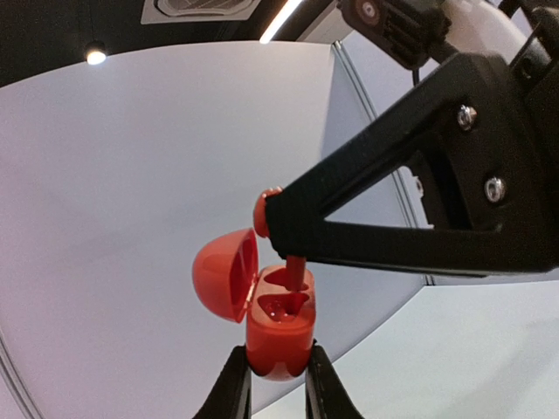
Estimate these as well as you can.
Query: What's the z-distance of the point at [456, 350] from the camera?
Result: 20.8 in
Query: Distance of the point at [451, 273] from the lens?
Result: 2.6 in
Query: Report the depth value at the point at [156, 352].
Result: 21.0 in
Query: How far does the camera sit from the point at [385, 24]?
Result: 4.1 in
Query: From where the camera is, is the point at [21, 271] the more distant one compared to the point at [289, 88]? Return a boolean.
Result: False
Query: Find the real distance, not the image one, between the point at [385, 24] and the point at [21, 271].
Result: 26.7 in
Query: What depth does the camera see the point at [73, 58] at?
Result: 66.5 in
